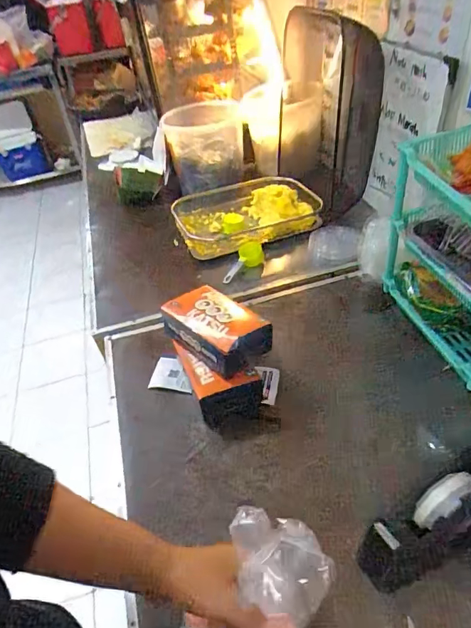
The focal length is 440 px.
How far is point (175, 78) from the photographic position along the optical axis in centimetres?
163.5

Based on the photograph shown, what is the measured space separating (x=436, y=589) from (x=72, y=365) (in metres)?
1.96

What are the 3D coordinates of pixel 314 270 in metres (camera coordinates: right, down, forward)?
(0.182, -0.100, 1.026)

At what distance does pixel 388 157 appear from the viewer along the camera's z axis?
102.7cm

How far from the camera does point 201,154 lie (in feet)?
4.11

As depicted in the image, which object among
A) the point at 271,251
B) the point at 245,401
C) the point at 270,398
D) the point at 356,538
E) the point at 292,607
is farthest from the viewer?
the point at 271,251

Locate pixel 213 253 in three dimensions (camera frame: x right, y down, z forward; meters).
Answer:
(-0.055, -0.150, 1.096)

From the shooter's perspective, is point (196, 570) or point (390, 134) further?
point (390, 134)

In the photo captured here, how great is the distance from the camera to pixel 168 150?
1356mm

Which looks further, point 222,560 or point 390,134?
point 390,134

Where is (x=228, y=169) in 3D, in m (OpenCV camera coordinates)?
(-0.022, -0.421, 1.291)

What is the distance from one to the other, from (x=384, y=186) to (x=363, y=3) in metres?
0.40

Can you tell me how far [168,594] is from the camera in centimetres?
42.4

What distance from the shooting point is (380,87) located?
3.526ft

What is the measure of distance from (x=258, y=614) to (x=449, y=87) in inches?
35.03

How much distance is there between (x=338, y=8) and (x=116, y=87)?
1.42 m

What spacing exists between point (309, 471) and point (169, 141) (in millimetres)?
1006

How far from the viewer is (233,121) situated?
1452 millimetres

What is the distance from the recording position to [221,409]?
0.72m

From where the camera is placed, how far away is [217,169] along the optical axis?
51.14 inches

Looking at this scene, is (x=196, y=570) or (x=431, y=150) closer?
(x=196, y=570)

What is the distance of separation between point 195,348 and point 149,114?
137.6 cm

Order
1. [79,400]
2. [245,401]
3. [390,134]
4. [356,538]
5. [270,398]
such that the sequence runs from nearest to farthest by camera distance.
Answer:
[356,538] < [245,401] < [270,398] < [390,134] < [79,400]
